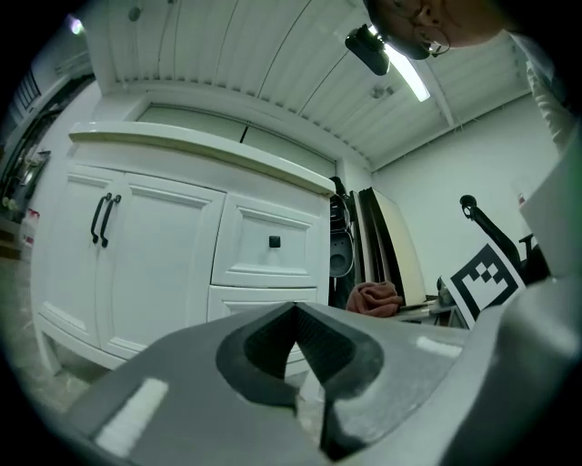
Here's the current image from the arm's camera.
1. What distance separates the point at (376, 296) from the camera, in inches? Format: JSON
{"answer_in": 6.1}
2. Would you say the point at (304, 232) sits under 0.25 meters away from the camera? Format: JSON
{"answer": false}
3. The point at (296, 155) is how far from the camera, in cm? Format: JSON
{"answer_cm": 212.0}
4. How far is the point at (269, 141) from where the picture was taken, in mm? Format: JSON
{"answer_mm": 1937}
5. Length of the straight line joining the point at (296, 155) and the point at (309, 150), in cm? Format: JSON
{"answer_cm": 35.3}
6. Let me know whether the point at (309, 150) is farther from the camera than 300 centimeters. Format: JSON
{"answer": false}
